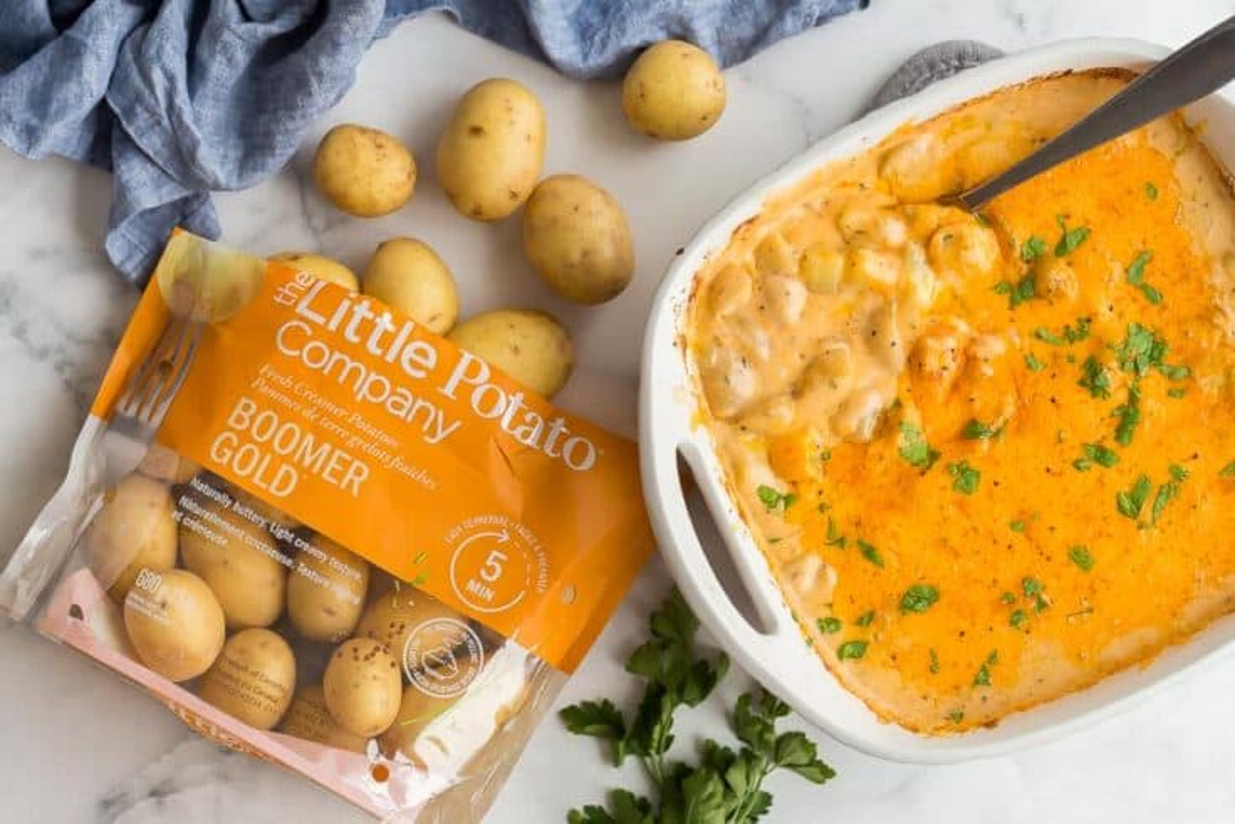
1. Planning a pinch grasp on the small round potato at (x=492, y=150): how wide is it?
3.8 cm
2. How far is the small round potato at (x=492, y=150) from the orange potato bag label at (x=396, y=445)?
11.3 cm
3. Guess how far the orange potato bag label is from the lens.
68.0 cm
